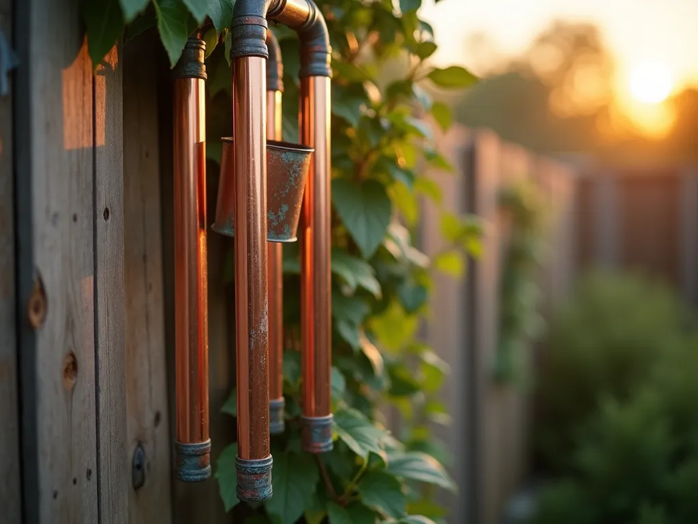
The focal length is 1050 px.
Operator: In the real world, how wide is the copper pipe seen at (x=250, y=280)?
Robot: Around 21 mm
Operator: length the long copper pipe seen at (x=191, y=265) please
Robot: Around 343 mm
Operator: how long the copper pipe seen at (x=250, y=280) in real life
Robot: Around 331 mm
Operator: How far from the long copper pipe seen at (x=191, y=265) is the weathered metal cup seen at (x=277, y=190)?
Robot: Around 90 mm
